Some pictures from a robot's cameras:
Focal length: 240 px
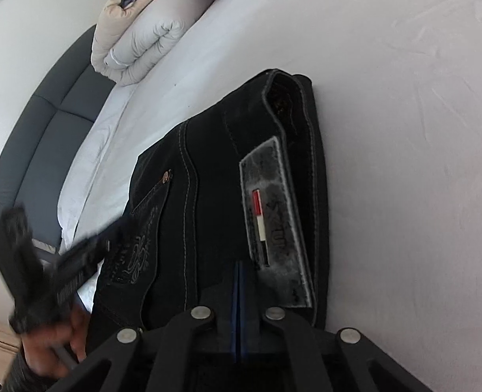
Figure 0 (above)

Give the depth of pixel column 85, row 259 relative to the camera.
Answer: about 215 mm
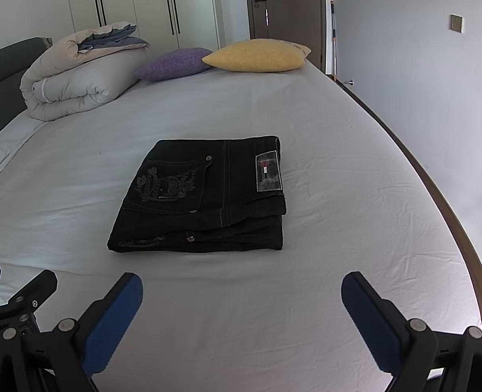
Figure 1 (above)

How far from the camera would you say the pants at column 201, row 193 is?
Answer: about 346 mm
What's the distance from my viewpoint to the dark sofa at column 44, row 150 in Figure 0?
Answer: about 1133 mm
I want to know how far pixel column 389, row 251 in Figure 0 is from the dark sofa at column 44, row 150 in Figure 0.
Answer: about 1693 mm
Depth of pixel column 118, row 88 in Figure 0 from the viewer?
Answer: about 1290 mm
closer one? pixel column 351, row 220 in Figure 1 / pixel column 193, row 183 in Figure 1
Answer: pixel column 351, row 220 in Figure 1
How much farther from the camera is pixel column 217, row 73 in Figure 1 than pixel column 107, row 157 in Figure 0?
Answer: 140 mm
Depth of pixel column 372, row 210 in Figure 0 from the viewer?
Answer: about 104 mm
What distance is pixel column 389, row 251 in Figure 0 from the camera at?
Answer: about 90 mm
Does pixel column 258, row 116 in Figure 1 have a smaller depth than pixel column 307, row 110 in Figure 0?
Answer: nope
